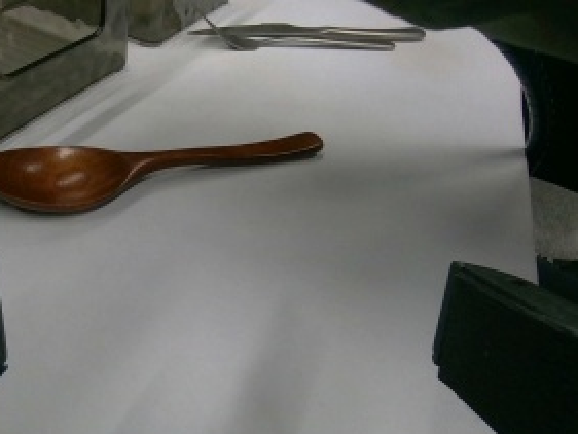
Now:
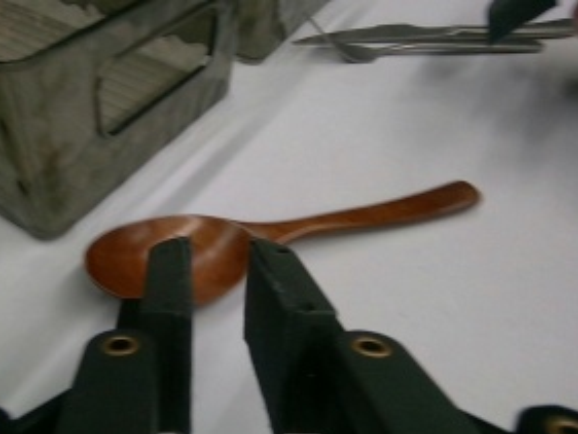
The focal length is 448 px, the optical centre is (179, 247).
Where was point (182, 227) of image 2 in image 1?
[64, 153]
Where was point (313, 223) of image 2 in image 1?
[179, 153]
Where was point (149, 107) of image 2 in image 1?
[43, 60]
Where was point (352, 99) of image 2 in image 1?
[233, 75]
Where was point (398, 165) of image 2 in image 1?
[263, 122]
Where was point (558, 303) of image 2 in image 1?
[373, 215]
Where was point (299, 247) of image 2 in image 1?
[170, 175]
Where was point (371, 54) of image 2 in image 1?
[254, 44]
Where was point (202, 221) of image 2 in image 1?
[84, 150]
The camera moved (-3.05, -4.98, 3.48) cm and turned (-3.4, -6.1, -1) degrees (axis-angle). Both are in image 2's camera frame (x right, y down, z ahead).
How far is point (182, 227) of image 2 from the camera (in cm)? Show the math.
Match in image 1: (64, 153)
Lens distortion: small
Corrected for the turn = (64, 153) rotated by (3.4, 6.1, 1) degrees = (114, 126)
Parallax in y = 126 - 227 = -101 px
Pixels from centre = 126 - 247 = -121 px
Depth = (focal length · move down - pixels from centre · move ahead) / parallax = (448 · (-4.98) - (-121) · 3.48) / (-101) = (-2231.04 - (-421.08)) / (-101) = -1809.96 / (-101) = 17.9 cm
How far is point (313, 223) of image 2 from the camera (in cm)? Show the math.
Match in image 1: (179, 153)
Lens distortion: small
Corrected for the turn = (179, 153) rotated by (3.4, 6.1, 1) degrees = (229, 125)
Parallax in y = 125 - 223 = -98 px
Pixels from centre = 125 - 247 = -122 px
Depth = (focal length · move down - pixels from centre · move ahead) / parallax = (448 · (-4.98) - (-122) · 3.48) / (-98) = (-2231.04 - (-424.56)) / (-98) = -1806.48 / (-98) = 18.4 cm
